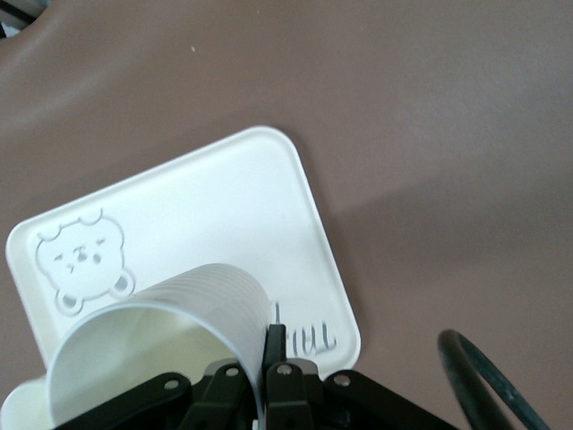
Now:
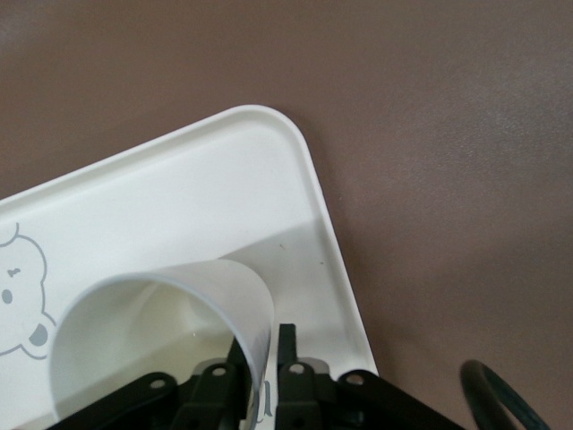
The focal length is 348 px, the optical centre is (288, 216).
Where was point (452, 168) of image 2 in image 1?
[394, 167]
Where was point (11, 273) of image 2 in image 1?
[98, 243]
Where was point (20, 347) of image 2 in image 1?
[107, 292]
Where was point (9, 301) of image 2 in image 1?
[98, 261]
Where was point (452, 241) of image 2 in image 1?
[395, 214]
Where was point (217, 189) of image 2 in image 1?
[240, 182]
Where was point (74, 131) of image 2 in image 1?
[139, 143]
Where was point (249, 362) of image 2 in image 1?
on the gripper
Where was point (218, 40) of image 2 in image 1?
[238, 80]
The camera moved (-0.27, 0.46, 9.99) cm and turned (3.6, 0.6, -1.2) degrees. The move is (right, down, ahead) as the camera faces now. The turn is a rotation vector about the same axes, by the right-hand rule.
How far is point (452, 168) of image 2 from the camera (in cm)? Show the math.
Match in image 1: (394, 167)
Lens distortion: small
Without the rotation = (394, 167) rotated by (-3.6, -0.6, 1.2) degrees = (390, 191)
Parallax in x = 390 - 452 = -62 px
Pixels from centre = 390 - 288 = 102 px
Depth = (focal length × move right - pixels from centre × move ahead) / parallax = (348 × (-0.27) - 102 × 9.99) / (-62) = (-93.96 - 1018.98) / (-62) = -1112.94 / (-62) = 18.0 cm
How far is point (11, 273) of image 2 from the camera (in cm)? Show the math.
Match in image 1: (98, 243)
Lens distortion: small
Without the rotation = (98, 243) rotated by (-3.6, -0.6, 1.2) degrees = (91, 261)
Parallax in x = 91 - 11 = 80 px
Pixels from centre = 91 - 288 = -197 px
Depth = (focal length × move right - pixels from centre × move ahead) / parallax = (348 × (-0.27) - (-197) × 9.99) / 80 = (-93.96 - (-1968.03)) / 80 = 1874.07 / 80 = 23.4 cm
